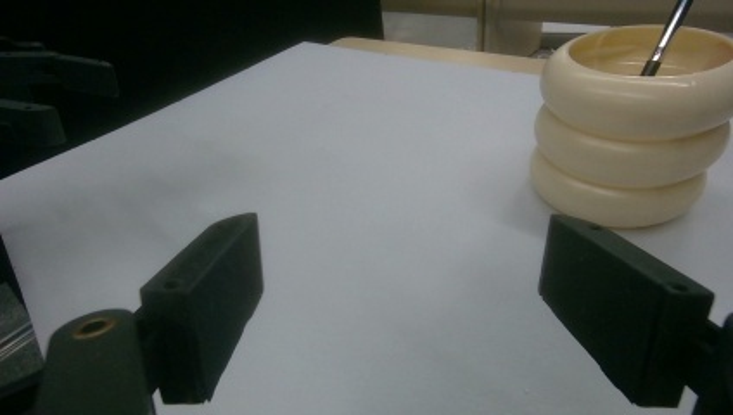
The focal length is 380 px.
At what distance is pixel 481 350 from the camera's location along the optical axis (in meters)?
0.196

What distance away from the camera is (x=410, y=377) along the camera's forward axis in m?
0.191

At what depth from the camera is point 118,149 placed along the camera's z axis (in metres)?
0.446

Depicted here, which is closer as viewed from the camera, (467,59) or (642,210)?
(642,210)

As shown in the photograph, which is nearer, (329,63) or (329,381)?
(329,381)

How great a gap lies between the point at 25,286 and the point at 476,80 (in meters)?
0.470

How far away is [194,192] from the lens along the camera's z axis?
353 mm

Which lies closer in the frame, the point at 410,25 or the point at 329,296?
the point at 329,296

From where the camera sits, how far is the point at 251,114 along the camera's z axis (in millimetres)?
463

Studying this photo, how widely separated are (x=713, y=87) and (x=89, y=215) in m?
0.464

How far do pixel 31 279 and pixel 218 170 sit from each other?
0.561ft

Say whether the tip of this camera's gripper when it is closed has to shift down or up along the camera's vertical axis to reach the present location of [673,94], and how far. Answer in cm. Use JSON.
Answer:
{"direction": "up", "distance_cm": 6.3}

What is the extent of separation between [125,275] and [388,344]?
8.24 inches

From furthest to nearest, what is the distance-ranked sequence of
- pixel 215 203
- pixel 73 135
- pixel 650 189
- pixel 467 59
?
pixel 73 135, pixel 467 59, pixel 215 203, pixel 650 189

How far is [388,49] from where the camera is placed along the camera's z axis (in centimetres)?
62.5

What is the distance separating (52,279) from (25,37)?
68.0 cm

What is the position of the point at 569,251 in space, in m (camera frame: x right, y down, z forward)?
(0.048, 0.010, 0.087)

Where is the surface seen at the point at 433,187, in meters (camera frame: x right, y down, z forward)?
(0.055, -0.017, 0.304)

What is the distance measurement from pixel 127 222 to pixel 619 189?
1.246ft

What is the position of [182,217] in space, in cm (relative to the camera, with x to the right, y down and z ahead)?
(-16.0, 0.7, 32.7)

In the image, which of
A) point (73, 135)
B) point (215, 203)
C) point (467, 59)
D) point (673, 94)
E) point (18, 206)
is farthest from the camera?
point (73, 135)

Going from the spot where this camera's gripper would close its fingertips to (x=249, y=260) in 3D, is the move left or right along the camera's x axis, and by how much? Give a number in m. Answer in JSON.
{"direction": "left", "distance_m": 0.037}

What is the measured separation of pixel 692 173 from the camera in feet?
0.675

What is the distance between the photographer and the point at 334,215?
0.977 ft

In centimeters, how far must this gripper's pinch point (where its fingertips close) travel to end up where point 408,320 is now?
11.9

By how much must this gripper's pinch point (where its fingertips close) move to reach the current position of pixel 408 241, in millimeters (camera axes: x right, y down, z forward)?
(22, 14, 151)

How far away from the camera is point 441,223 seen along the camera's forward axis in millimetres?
270
